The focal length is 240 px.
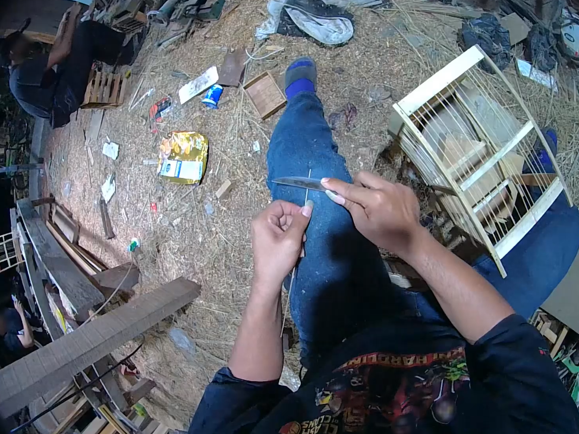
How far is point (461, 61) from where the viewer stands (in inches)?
10.03

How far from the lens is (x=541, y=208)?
0.241 meters

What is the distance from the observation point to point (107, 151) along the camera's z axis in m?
1.182

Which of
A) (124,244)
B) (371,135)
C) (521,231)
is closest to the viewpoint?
(521,231)

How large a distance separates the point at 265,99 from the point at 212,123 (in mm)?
250

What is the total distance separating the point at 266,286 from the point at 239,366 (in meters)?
0.161

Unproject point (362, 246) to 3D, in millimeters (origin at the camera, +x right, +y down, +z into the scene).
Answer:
(127, 51, 406)

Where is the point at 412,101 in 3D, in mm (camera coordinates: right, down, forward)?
(180, -176, 299)

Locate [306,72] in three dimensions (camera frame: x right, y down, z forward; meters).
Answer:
(0.044, -0.482, 0.707)

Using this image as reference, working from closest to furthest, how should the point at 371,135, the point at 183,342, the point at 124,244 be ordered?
1. the point at 371,135
2. the point at 183,342
3. the point at 124,244

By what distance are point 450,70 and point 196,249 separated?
3.428 feet

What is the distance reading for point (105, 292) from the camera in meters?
0.850

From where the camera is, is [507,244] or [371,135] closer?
[507,244]

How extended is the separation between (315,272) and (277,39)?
2.738 feet

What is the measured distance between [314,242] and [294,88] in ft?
1.824

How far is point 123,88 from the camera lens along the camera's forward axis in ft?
3.596

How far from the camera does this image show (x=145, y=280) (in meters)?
1.109

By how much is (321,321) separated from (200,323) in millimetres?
850

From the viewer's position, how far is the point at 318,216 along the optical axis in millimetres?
359

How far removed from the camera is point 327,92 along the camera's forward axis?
76.0 centimetres

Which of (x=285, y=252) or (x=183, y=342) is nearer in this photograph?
(x=285, y=252)

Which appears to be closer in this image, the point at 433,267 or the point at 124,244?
the point at 433,267

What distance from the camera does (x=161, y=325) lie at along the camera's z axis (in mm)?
1146
